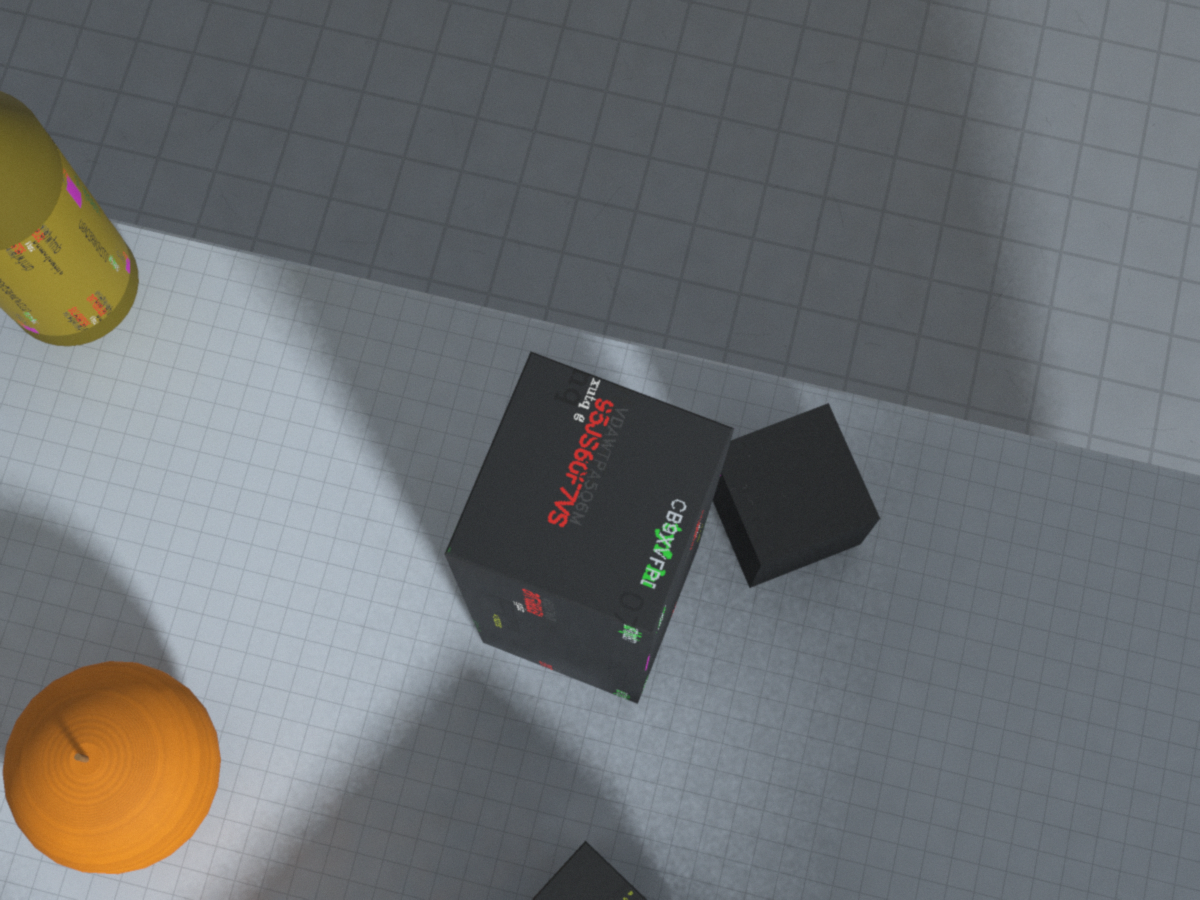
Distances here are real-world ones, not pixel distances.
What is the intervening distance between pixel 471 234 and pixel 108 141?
0.333 m

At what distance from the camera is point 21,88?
1507 millimetres

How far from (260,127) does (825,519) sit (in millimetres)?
966

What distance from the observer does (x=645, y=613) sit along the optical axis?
521 mm

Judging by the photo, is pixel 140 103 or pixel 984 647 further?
pixel 140 103

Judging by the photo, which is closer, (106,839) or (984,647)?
(106,839)

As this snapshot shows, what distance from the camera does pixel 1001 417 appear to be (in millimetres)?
1433

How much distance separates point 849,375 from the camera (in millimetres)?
1442

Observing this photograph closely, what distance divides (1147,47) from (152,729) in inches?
47.28

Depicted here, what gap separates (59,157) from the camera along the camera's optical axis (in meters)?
0.643

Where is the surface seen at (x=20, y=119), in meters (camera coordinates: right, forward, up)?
(-0.211, 0.617, 0.120)

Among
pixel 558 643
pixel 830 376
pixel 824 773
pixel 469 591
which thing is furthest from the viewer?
pixel 830 376

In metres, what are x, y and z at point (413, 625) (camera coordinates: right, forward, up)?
(-0.078, 0.712, -0.074)

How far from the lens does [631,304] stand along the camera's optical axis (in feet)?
4.783

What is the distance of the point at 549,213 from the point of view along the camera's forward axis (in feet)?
4.852

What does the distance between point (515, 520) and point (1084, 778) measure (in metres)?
0.304

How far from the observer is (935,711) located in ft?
2.308
